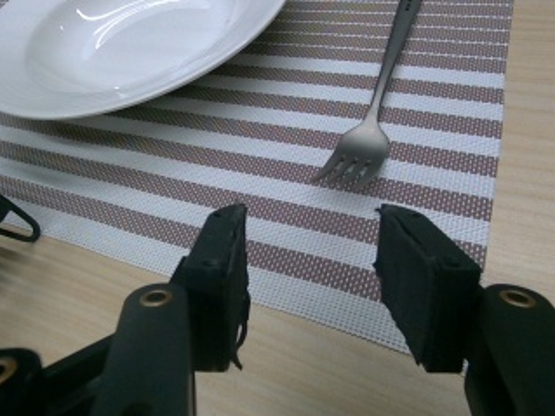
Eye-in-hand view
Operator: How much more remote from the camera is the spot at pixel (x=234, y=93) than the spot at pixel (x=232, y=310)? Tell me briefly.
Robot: The gap is 14.7 cm.
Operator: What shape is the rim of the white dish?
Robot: The rim is curved, and looks round or oval.
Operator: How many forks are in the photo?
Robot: There is one fork.
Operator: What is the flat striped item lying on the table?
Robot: It is a woven placemat.
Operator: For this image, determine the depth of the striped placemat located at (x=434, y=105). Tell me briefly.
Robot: I'd say 18.9 cm.
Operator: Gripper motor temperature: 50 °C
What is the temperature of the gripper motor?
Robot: 50 °C
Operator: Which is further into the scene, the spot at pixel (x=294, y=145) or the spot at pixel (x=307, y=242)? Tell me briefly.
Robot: Farther: the spot at pixel (x=294, y=145)
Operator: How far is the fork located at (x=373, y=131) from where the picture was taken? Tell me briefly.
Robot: 18.4 cm, roughly.
